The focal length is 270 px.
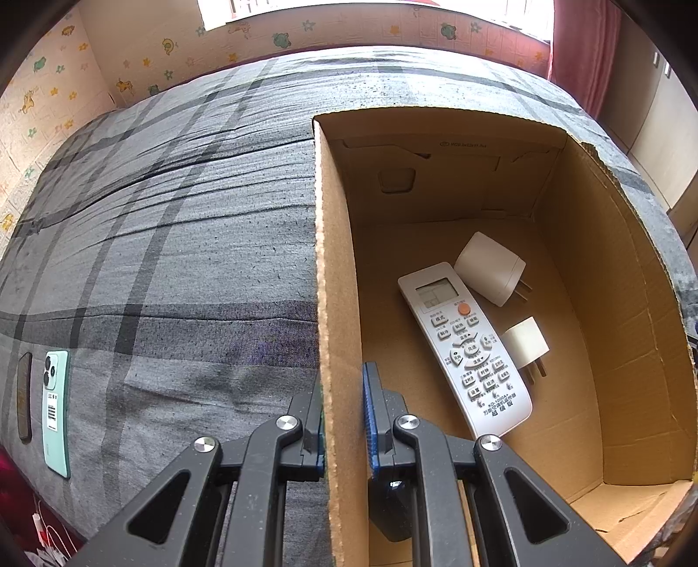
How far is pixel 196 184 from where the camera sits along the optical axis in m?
0.297

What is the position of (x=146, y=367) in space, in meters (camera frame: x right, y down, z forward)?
(-0.177, 0.059, 0.188)

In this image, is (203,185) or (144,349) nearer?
(144,349)

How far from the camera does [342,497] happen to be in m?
0.063

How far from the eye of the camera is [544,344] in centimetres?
15.0

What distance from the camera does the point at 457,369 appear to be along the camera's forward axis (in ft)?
0.512

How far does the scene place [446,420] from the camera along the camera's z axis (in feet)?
0.525

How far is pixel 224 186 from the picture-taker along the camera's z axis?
287mm

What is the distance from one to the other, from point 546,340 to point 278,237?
0.834 ft

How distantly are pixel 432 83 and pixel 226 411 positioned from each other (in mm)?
638

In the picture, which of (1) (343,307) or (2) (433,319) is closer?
(1) (343,307)

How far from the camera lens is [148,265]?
24.0 cm

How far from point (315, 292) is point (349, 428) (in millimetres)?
141

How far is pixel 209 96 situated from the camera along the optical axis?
449 millimetres

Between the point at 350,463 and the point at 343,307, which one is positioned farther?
the point at 343,307

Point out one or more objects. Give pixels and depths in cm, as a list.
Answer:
- grey plaid bedspread [175, 261]: 23.9 cm

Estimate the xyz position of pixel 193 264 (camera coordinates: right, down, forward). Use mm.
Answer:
(-150, -38, 236)

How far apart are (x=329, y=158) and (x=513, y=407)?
193mm
